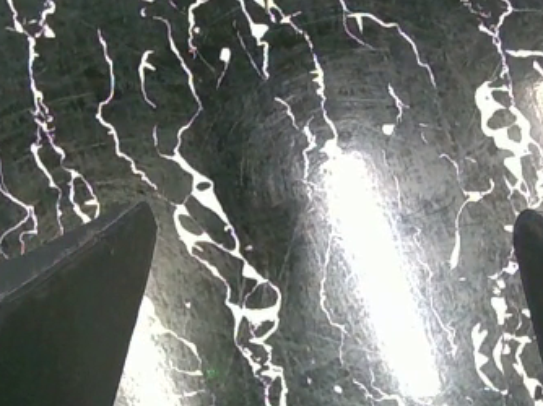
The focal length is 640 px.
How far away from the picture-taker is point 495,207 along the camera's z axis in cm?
32.5

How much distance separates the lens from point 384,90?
31.9cm

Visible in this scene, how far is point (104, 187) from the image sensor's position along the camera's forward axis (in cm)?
31.3

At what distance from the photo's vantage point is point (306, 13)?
1.035 ft

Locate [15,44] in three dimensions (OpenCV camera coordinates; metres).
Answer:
(-0.121, -0.076, 0.309)

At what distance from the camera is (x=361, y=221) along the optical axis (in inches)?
12.65

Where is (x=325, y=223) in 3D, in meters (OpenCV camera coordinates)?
(0.028, 0.010, 0.320)

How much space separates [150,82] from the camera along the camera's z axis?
313 millimetres

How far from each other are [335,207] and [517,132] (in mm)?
106

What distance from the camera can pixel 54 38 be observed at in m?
0.309

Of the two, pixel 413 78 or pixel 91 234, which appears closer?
pixel 91 234

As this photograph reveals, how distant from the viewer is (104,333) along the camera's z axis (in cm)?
12.7

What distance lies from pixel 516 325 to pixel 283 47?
18.9 centimetres

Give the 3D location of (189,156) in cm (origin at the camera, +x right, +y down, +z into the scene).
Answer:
(-3.9, -2.3, 31.5)

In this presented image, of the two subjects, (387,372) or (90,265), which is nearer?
(90,265)

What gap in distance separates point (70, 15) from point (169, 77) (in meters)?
0.055

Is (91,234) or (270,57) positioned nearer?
(91,234)

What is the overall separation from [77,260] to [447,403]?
0.265 meters

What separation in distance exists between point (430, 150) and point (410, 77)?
0.039 m

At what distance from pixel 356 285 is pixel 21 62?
0.195 metres

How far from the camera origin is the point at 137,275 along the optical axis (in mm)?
146
